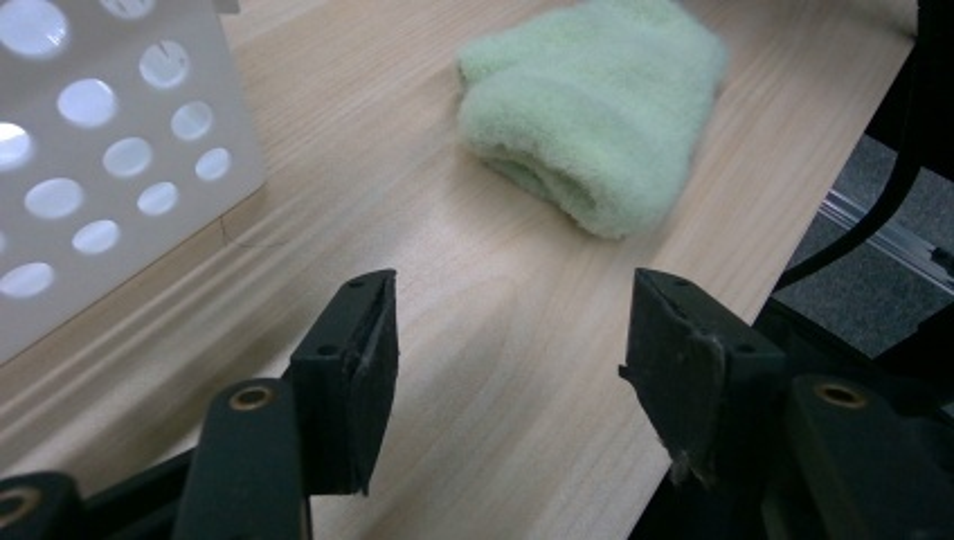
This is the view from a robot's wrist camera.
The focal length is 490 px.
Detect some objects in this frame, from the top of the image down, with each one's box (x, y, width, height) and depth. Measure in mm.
1. light green towel: [459, 0, 268, 238], 145 mm
2. white perforated basket: [0, 0, 263, 362], 96 mm

